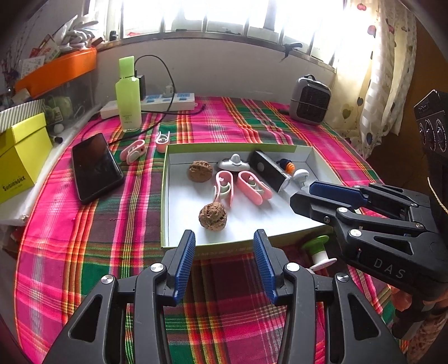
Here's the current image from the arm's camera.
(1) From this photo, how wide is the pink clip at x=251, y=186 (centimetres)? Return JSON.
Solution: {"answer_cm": 2.6}
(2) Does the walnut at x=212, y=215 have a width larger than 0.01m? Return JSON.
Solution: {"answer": true}
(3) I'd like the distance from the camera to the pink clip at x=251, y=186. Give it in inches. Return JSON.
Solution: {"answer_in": 8.5}
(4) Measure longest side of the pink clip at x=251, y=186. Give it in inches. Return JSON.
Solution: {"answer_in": 1.9}
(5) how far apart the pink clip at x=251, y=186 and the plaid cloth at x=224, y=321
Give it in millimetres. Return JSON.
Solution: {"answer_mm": 159}
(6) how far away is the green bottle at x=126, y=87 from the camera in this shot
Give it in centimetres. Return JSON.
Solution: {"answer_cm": 24.1}
